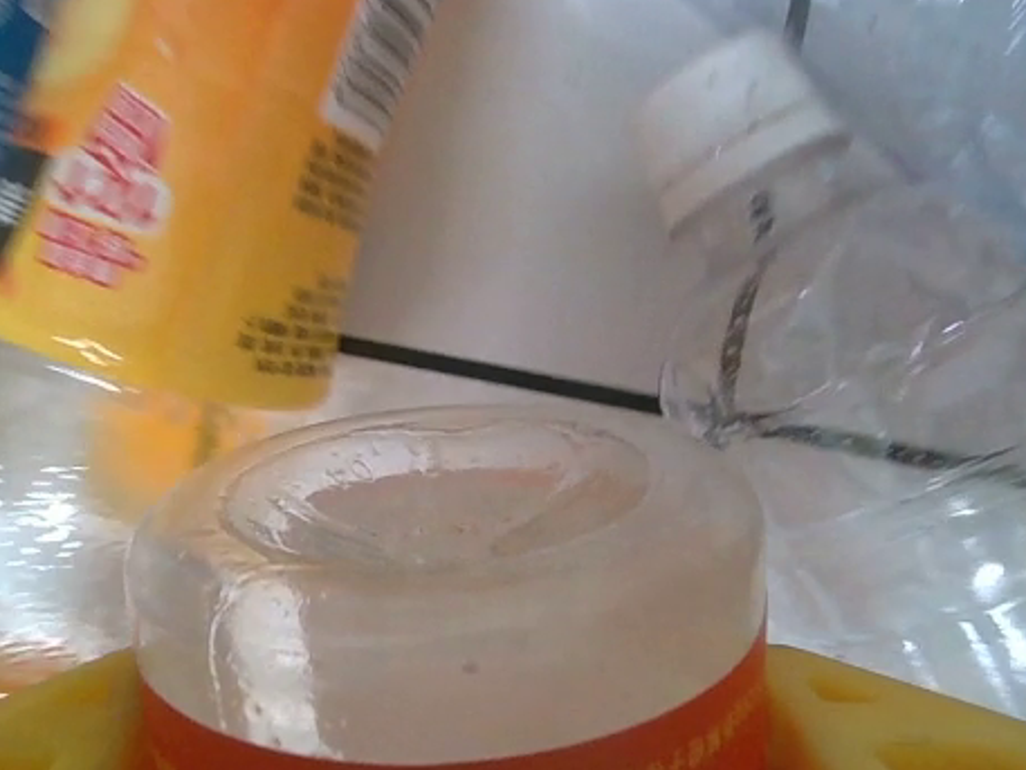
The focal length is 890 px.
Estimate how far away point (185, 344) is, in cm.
12.2
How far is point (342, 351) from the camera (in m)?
0.180
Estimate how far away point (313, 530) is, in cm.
8.6
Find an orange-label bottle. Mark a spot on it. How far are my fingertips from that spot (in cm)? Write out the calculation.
Where the fingertips would meet: pixel (463, 698), depth ≈ 9.3 cm
Orange-label bottle: pixel (167, 232), depth ≈ 12.1 cm
Forward = object depth − fingertip depth = 12.1 − 9.3 = 2.8 cm
Right of the fingertips ≈ -4.0 cm
Down from the fingertips ≈ -5.3 cm
Distance = √(forward² + right² + down²) = √(2.8² + (-4.0)² + (-5.3)²) = 7.2 cm
